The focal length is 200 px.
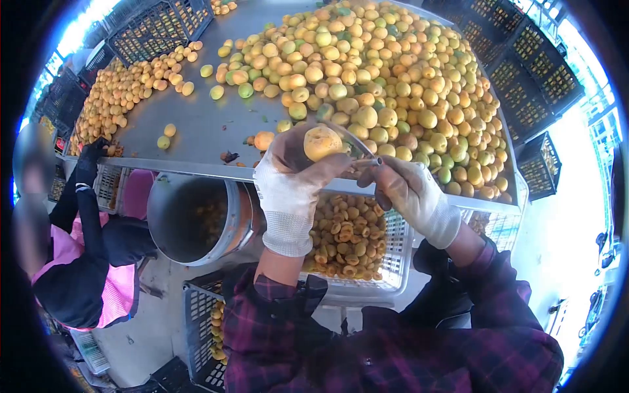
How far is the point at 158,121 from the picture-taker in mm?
488

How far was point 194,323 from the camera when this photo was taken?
1.629 feet

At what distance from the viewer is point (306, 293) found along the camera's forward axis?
0.816 ft

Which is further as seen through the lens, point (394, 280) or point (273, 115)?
point (394, 280)

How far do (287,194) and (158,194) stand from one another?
1.984 ft

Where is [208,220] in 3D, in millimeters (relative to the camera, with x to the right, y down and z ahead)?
(-467, 111, 737)

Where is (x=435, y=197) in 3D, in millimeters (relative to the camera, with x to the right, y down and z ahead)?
(132, 4, 206)

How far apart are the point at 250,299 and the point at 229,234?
10.48 inches

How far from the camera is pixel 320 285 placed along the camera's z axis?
25.9cm

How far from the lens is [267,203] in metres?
0.213

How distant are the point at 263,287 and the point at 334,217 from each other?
0.541m

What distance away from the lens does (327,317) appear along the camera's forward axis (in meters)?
0.727

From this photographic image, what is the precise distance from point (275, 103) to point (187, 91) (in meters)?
0.309

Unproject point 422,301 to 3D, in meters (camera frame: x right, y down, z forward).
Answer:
(0.231, 0.246, 0.367)

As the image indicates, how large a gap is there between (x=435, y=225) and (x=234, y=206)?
1.430 ft

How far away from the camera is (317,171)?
209 millimetres

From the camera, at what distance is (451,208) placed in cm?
21.9

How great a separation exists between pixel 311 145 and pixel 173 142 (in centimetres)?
48.9

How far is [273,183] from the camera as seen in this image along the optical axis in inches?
8.33
